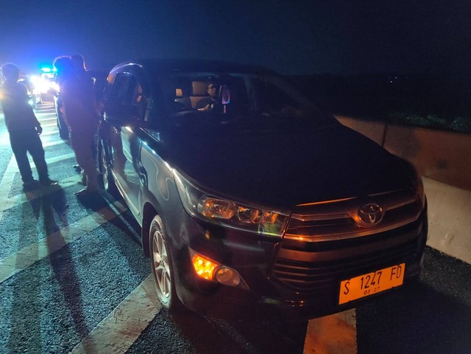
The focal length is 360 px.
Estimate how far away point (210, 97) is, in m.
3.559
